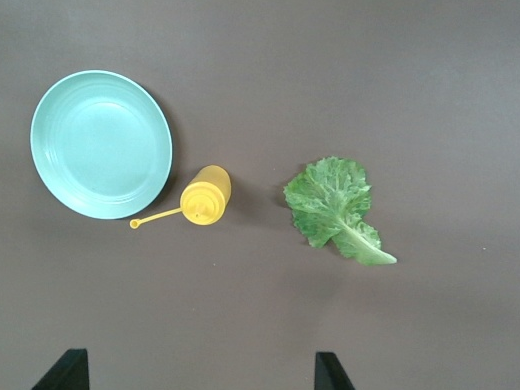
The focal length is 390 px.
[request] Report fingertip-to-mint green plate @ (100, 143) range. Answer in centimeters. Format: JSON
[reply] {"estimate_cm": 45}
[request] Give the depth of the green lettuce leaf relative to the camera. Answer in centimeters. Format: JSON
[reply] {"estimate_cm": 52}
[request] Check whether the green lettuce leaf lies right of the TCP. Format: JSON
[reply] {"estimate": true}
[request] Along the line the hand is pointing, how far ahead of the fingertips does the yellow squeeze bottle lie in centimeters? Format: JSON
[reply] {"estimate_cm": 25}
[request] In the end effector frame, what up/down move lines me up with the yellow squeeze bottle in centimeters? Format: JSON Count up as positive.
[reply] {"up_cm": 6}
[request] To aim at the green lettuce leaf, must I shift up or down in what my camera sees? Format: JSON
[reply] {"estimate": "up"}
